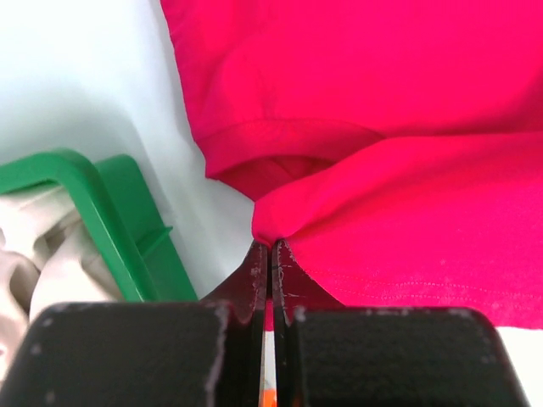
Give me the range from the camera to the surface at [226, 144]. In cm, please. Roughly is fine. Approx. 17 cm.
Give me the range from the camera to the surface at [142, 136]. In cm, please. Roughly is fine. Approx. 19 cm.
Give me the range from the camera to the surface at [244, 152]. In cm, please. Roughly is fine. Approx. 17 cm.
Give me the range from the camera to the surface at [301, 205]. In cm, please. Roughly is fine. Approx. 15 cm.
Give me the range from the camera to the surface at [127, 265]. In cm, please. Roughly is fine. Approx. 16 cm.
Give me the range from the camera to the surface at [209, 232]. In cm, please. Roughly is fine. Approx. 21 cm.
